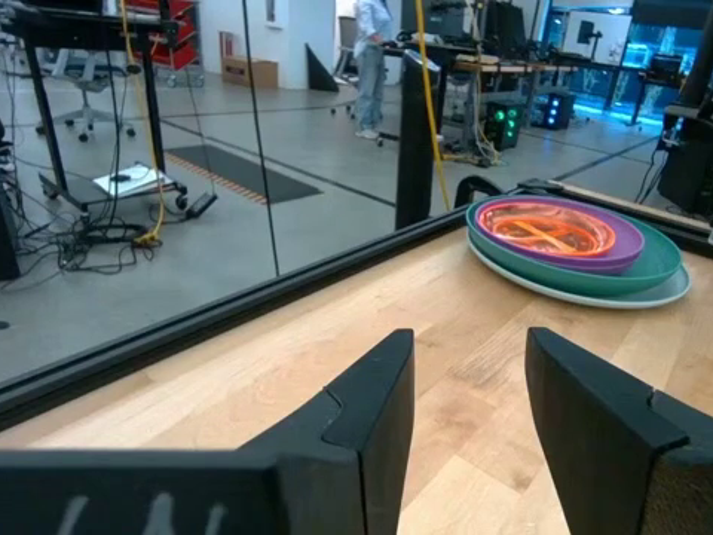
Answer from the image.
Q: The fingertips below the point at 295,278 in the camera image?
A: Yes.
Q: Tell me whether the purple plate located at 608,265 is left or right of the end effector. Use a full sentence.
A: Horizontally, the purple plate located at 608,265 is offset from the gripper to the right.
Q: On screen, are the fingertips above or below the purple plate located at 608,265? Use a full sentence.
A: In the image, the fingertips are below the purple plate located at 608,265.
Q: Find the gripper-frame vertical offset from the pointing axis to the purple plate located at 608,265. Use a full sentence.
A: The up/down move of the end effector in its own frame that lines it up with the purple plate located at 608,265 is 0.106 m down.
